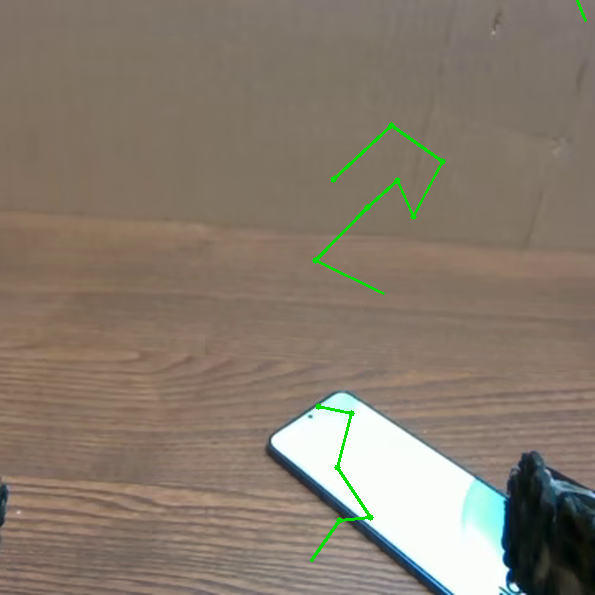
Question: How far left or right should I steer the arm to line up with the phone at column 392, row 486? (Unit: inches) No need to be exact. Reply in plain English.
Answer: To be in line with the phone at column 392, row 486, the fingertips should slide 3 inches right.

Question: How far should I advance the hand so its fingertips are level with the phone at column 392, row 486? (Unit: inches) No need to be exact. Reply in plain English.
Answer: Looking down the gripper's axis, the fingertips are behind the phone at column 392, row 486 by 6 inches.

